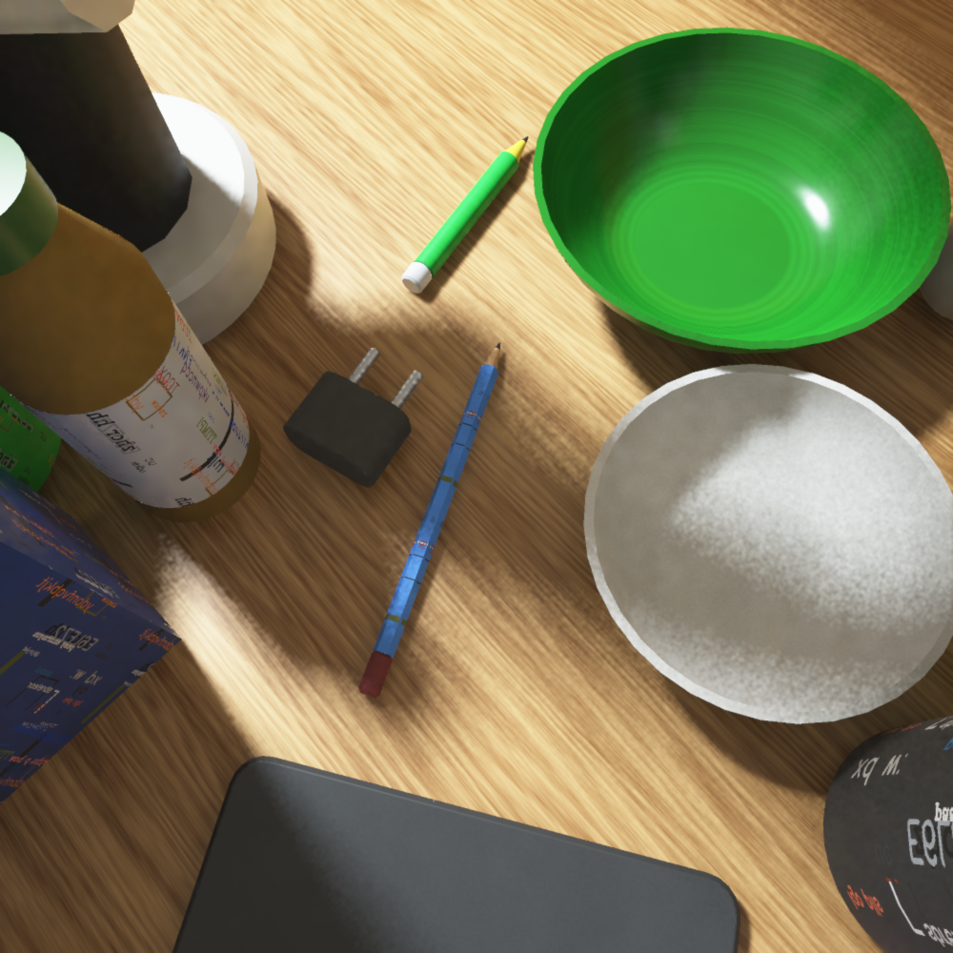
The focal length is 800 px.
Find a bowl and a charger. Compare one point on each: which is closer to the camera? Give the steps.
Bowl: at (740, 190), depth ≈ 33.0 cm
Charger: at (352, 423), depth ≈ 27.4 cm
Comparison: 27.4 < 33.0
Closer to the camera: charger
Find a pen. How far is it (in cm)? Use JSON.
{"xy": [462, 218], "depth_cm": 32.1}
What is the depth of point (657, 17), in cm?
37.6
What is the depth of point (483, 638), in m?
0.266
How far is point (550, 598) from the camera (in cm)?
27.0
